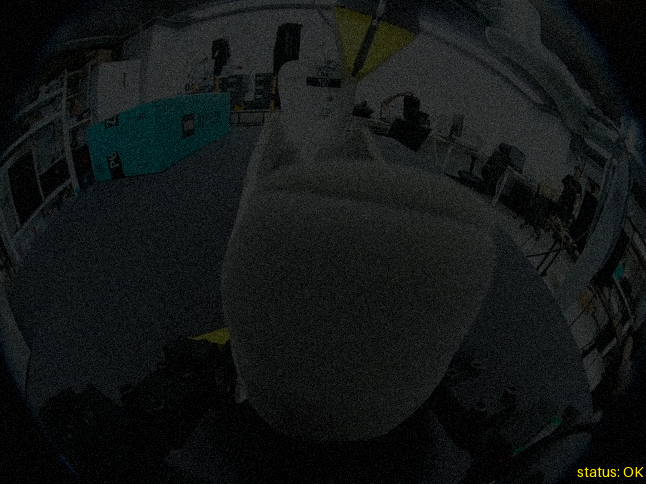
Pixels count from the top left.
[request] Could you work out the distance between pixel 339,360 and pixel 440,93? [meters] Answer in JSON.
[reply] {"estimate_m": 3.70}
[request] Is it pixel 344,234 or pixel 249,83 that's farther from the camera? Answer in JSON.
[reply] {"estimate": "pixel 249,83"}
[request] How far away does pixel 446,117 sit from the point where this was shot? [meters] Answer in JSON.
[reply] {"estimate_m": 2.46}
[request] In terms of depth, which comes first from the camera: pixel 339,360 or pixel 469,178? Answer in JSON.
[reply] {"estimate": "pixel 339,360"}
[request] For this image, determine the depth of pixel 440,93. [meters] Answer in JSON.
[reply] {"estimate_m": 2.22}
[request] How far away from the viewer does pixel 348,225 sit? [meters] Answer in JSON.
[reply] {"estimate_m": 0.04}
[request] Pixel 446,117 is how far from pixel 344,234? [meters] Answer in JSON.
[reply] {"estimate_m": 3.72}
